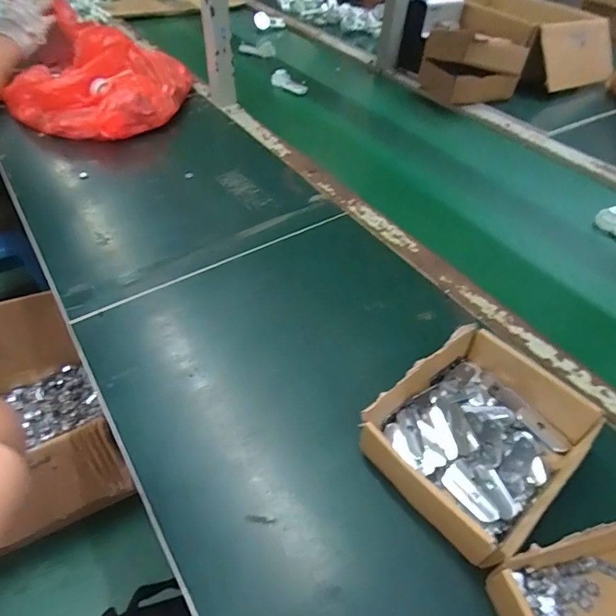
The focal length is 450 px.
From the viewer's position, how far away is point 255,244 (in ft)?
1.966

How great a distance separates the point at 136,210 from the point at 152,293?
0.194 metres

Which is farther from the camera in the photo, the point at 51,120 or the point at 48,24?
the point at 48,24

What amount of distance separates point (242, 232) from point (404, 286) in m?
0.233

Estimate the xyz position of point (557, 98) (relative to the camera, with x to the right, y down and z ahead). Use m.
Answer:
(0.552, -0.463, 0.987)

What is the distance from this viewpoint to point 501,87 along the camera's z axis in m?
0.903

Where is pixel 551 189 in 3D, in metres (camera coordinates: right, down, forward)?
(0.411, -0.199, 0.753)

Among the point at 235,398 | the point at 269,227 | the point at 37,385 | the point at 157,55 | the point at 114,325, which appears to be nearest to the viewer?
the point at 235,398

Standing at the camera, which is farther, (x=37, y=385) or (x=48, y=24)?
(x=37, y=385)

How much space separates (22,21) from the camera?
866 millimetres

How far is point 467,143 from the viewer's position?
85.5 centimetres

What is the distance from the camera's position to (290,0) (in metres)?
1.401

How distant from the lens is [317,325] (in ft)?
1.648

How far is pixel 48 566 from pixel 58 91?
3.081 feet

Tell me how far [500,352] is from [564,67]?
2.743 ft

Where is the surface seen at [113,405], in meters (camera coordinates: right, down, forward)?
(-0.191, 0.096, 0.437)

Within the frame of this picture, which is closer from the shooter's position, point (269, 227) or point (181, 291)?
point (181, 291)

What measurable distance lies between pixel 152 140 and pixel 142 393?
1.720ft

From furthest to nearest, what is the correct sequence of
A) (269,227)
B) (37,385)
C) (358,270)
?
(37,385) > (269,227) > (358,270)

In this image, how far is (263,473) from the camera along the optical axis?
0.396m

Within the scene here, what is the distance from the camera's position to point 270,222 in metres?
0.636

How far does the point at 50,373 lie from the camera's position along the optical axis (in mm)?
1225

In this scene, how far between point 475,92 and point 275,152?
440 mm
